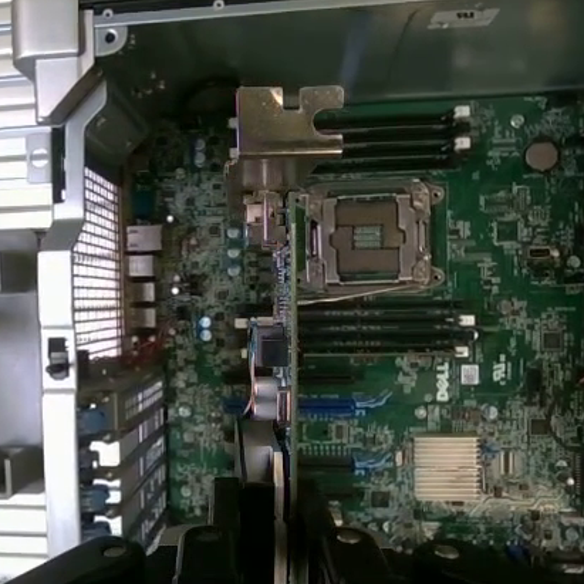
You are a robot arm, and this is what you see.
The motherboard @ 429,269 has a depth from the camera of 0.38 m.
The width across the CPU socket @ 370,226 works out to 0.08 m.
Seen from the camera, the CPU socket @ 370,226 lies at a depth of 0.38 m.
